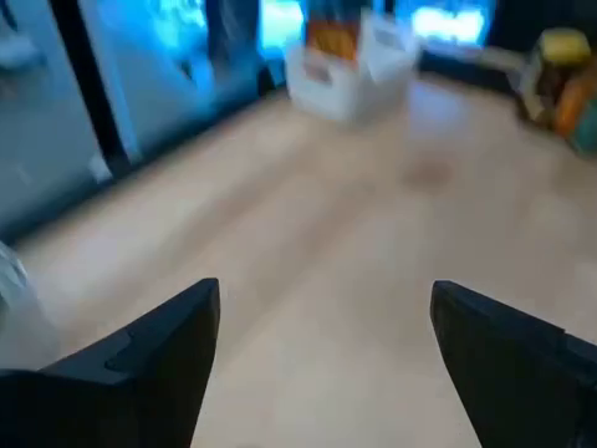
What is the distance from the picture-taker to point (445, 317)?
9.9cm

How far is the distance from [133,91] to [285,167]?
243.5 cm

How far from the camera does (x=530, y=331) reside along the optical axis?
0.075 meters

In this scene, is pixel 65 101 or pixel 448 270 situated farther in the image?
pixel 65 101

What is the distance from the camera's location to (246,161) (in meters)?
0.513

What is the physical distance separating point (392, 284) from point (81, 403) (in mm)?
349

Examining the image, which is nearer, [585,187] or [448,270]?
[448,270]

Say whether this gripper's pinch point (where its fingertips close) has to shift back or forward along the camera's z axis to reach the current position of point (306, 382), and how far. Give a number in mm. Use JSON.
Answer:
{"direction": "forward", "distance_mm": 191}

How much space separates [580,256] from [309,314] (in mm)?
283

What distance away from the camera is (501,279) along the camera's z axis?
0.385 m

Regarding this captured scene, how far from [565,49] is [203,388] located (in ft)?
2.000

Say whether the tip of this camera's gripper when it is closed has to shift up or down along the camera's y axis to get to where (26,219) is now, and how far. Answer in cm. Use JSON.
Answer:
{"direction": "up", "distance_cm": 2.5}

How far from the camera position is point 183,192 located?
0.459m

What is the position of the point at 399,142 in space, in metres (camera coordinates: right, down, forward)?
(0.138, -0.112, 0.560)

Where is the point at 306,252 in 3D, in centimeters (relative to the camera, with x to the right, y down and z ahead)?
(0.7, 2.8, 40.0)

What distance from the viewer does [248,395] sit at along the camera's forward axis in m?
0.291

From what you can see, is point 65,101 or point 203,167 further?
point 65,101

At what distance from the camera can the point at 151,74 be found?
2764 millimetres

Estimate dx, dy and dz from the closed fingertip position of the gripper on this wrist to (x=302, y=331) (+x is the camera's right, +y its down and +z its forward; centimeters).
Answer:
(-0.2, 6.9, 22.3)

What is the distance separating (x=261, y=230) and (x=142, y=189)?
156 millimetres

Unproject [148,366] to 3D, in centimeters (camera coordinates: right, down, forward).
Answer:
(-2.4, 2.3, 6.2)

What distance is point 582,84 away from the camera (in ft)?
1.650

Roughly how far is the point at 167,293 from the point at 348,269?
0.169m

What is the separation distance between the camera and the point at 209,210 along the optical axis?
1.436ft

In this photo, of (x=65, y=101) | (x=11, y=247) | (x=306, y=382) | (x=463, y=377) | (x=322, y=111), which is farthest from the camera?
(x=65, y=101)

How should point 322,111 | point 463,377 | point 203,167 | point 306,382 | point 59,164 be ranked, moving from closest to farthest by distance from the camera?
point 463,377
point 306,382
point 203,167
point 322,111
point 59,164

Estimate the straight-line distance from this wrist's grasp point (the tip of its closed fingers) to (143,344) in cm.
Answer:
5.3
